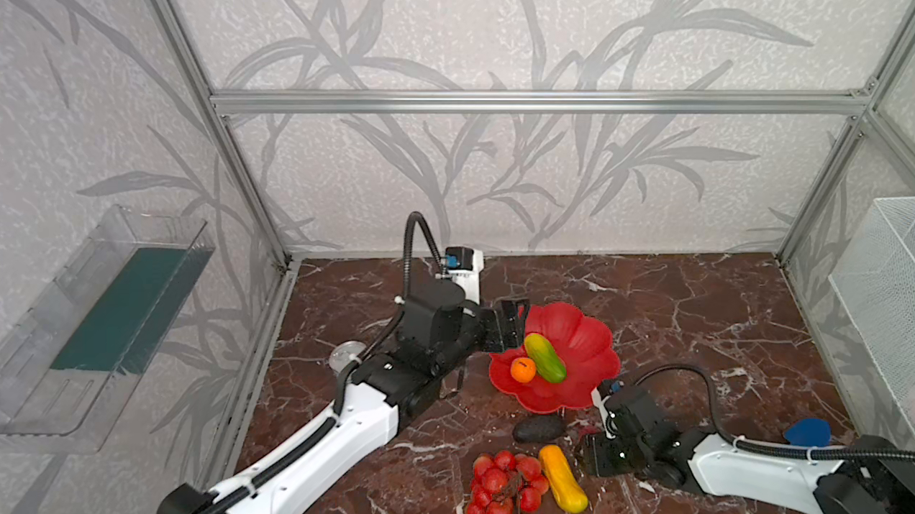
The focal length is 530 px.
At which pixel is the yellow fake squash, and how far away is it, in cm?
(571, 495), 84.5 cm
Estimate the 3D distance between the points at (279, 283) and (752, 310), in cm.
107.5
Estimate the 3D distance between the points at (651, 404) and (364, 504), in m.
0.50
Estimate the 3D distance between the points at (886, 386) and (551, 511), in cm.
54.8
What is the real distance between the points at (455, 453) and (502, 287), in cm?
40.0
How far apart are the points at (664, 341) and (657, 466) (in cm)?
44.9
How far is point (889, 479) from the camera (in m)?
0.48
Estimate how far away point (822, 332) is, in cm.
115.5
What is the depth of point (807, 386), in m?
1.03
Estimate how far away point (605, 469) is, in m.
0.81
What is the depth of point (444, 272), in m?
0.68
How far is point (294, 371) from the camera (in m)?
1.05
